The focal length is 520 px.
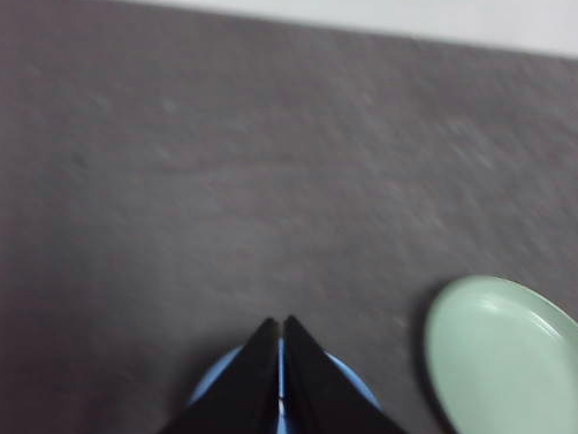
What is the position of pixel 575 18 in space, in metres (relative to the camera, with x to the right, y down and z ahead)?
(0.500, -0.347, 0.919)

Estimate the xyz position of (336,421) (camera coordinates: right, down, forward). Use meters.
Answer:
(0.007, 0.030, 0.079)

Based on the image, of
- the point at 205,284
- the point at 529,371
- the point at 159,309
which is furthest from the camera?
the point at 529,371

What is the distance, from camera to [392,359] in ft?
1.507

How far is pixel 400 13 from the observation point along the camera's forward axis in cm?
80.6

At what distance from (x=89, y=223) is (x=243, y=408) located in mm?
396

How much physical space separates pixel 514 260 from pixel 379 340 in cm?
22.0

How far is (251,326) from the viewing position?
435 millimetres

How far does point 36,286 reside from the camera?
39.6 cm

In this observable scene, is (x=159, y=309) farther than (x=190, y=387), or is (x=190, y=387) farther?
(x=159, y=309)

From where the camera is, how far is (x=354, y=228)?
541 mm

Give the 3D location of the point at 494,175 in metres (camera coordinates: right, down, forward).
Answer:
(0.265, -0.054, 0.679)

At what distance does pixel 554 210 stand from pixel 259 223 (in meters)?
0.404

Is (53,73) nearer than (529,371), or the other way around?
(529,371)

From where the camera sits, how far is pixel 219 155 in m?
0.541

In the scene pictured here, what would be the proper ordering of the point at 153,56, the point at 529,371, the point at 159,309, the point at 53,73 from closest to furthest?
the point at 159,309 < the point at 529,371 < the point at 53,73 < the point at 153,56

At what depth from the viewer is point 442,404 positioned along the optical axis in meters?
0.428

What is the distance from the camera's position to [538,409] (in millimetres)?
474

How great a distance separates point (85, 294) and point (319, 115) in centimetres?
35.5

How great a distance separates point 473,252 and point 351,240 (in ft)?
0.483

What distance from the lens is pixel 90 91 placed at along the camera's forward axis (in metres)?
0.537

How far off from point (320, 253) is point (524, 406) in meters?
0.224

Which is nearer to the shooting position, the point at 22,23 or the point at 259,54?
the point at 22,23
